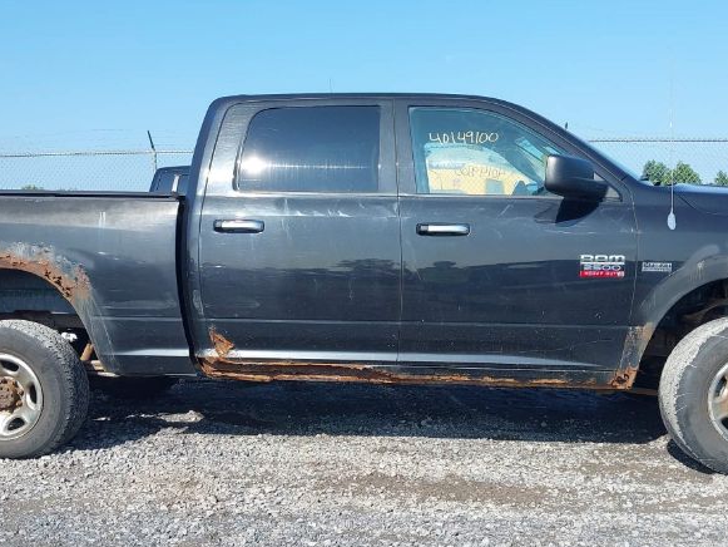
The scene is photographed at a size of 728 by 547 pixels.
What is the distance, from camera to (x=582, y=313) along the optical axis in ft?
12.9

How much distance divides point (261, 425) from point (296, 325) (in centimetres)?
99

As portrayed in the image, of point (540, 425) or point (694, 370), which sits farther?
point (540, 425)

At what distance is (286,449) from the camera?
4.24 metres

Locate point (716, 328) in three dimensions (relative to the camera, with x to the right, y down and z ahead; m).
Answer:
(1.81, 0.28, 3.86)

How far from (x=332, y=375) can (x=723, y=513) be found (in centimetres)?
203

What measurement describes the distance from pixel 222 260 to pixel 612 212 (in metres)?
2.07

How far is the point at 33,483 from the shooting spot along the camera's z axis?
3.74 meters

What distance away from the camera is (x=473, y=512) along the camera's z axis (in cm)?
336

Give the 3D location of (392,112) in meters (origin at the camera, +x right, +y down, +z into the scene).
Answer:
(0.16, -0.89, 4.20)

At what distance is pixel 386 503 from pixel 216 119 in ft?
7.60

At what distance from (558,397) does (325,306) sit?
235 cm

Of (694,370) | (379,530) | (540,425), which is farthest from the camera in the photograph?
(540,425)

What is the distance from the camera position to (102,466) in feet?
13.0

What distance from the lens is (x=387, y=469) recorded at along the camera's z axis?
12.9 ft

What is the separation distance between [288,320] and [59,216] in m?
1.36

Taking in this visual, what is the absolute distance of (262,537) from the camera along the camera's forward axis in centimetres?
309

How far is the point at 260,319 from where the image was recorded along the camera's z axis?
4.06 m

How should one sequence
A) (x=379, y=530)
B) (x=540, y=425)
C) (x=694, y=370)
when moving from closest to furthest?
(x=379, y=530)
(x=694, y=370)
(x=540, y=425)

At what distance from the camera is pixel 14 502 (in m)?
3.49

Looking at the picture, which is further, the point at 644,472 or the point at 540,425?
the point at 540,425

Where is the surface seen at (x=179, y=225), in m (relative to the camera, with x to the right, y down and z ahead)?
(-0.99, -0.26, 4.06)
